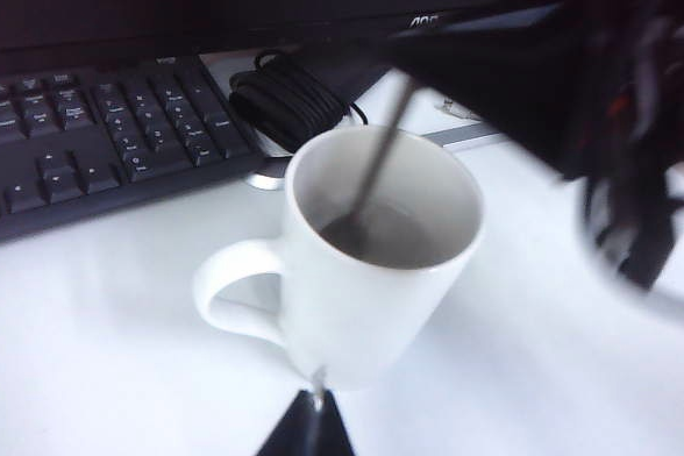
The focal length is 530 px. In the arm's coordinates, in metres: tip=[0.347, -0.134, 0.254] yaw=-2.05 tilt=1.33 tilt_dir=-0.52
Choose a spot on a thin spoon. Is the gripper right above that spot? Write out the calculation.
Thin spoon: pixel (373, 178)
Where the gripper would land: below the picture
Offset right in the picture ~ 0.024 m
Offset up in the picture ~ 0.148 m
Picture right, in the arm's axes = (cos(yaw), sin(yaw)) = (cos(-2.05), sin(-2.05)) = (-0.461, -0.887)
Picture up, in the arm's axes = (-sin(yaw), cos(yaw)) = (0.887, -0.461)
Move = offset right * picture right + offset up * picture up = 0.024 * (-0.461, -0.887) + 0.148 * (0.887, -0.461) = (0.120, -0.090) m
New position = tip + move = (0.347, -0.134) + (0.120, -0.090) = (0.467, -0.224) m
Distance to move = sqrt(0.120**2 + (-0.090)**2) = 0.150 m
Lined up (within 0.02 m)? 0.150 >= 0.02, so no
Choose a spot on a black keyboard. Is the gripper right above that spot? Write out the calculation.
Black keyboard: pixel (98, 143)
Where the gripper would land: below the picture
Offset right in the picture ~ -0.138 m
Offset up in the picture ~ 0.217 m
Picture right, in the arm's axes = (cos(yaw), sin(yaw)) = (cos(-2.05), sin(-2.05)) = (-0.461, -0.887)
Picture up, in the arm's axes = (-sin(yaw), cos(yaw)) = (0.887, -0.461)
Move = offset right * picture right + offset up * picture up = -0.138 * (-0.461, -0.887) + 0.217 * (0.887, -0.461) = (0.256, 0.022) m
New position = tip + move = (0.347, -0.134) + (0.256, 0.022) = (0.603, -0.112) m
Distance to move = sqrt(0.256**2 + 0.022**2) = 0.257 m
Lined up (within 0.02 m)? 0.257 >= 0.02, so no
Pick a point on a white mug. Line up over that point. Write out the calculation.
White mug: pixel (371, 266)
Where the gripper would land: below the picture
Offset right in the picture ~ 0.019 m
Offset up in the picture ~ 0.075 m
Picture right, in the arm's axes = (cos(yaw), sin(yaw)) = (cos(-2.05), sin(-2.05)) = (-0.461, -0.887)
Picture up, in the arm's axes = (-sin(yaw), cos(yaw)) = (0.887, -0.461)
Move = offset right * picture right + offset up * picture up = 0.019 * (-0.461, -0.887) + 0.075 * (0.887, -0.461) = (0.058, -0.051) m
New position = tip + move = (0.347, -0.134) + (0.058, -0.051) = (0.405, -0.185) m
Distance to move = sqrt(0.058**2 + (-0.051)**2) = 0.077 m
Lined up before the move (within 0.02 m)? 0.077 >= 0.02, so no
